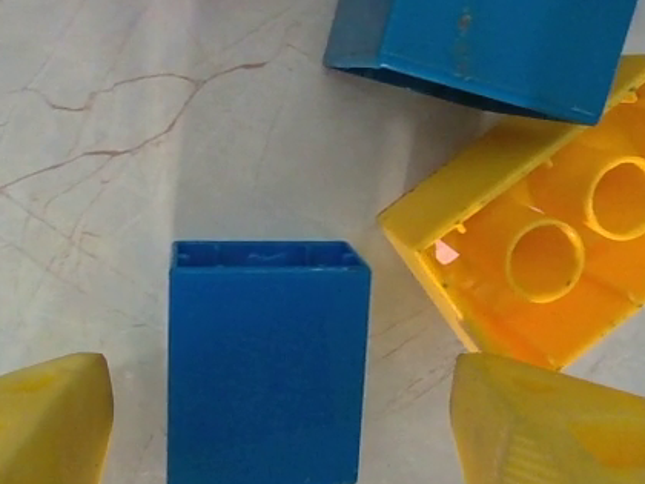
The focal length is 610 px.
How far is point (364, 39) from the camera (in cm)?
8.1
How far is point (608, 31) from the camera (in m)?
0.08
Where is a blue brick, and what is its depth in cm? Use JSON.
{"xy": [267, 364], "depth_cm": 9.5}
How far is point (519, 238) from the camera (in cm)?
9.8
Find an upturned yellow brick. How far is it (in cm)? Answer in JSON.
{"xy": [570, 226], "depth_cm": 9.5}
